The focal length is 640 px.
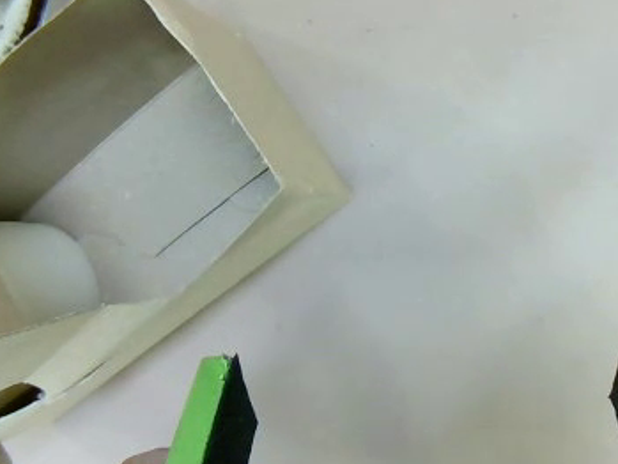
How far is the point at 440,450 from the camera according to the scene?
23.5 centimetres

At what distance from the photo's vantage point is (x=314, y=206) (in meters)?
0.216

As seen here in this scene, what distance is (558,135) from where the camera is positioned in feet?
0.735

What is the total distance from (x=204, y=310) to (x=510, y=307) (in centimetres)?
12.2

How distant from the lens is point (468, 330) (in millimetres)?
233

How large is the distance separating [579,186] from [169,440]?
19.9 centimetres

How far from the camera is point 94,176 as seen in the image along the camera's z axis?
10.87 inches

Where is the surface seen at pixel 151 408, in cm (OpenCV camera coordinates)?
(-7.0, 7.6, 26.9)

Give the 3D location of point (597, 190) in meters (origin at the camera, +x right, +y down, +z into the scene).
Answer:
(0.106, -0.015, 0.220)

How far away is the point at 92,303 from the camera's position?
0.267m

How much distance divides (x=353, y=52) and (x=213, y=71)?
9.1 centimetres

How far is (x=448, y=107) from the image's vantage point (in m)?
0.236

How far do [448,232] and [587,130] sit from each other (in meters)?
0.065

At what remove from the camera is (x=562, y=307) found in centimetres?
22.4

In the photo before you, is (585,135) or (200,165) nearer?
(585,135)

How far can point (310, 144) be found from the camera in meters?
0.240

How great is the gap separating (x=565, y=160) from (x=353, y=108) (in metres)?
0.084

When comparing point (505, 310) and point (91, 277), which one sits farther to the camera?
point (91, 277)

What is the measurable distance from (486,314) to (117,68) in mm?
165

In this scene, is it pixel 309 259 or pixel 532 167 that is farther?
pixel 309 259

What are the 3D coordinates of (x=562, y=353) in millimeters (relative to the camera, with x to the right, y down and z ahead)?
(93, 46, 223)
